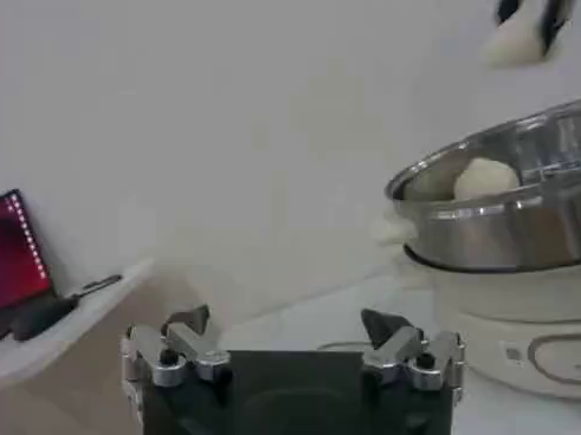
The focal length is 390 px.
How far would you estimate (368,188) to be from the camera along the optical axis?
2.454ft

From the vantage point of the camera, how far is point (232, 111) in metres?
0.734

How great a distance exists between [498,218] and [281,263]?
1.719 feet

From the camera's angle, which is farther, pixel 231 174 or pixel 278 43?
pixel 231 174

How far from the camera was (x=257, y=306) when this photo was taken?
83.6 centimetres

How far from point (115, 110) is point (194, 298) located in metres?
0.423

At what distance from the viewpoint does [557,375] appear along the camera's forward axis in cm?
36.2

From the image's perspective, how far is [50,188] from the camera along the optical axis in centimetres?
80.4

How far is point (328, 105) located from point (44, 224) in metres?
0.657

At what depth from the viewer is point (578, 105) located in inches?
19.20

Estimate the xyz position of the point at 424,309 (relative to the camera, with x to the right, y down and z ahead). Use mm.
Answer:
(206, 142, 617)

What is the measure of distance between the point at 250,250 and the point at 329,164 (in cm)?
23.6

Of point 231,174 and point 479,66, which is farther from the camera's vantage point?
point 231,174

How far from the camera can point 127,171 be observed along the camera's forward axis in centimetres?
78.2

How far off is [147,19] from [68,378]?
33.02 inches

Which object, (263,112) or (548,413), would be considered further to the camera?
(263,112)

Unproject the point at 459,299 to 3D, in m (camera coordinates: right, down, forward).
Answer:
(0.169, 0.083, 0.402)

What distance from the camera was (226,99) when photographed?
0.728 metres

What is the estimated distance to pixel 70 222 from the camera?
2.688 feet

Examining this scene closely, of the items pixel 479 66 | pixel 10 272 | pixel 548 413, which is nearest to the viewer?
pixel 548 413

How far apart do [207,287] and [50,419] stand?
22.69 inches

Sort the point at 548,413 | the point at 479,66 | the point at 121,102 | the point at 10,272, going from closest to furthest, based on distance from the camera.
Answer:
the point at 548,413 → the point at 479,66 → the point at 121,102 → the point at 10,272

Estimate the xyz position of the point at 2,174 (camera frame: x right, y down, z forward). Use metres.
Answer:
(-0.623, -0.094, 0.804)
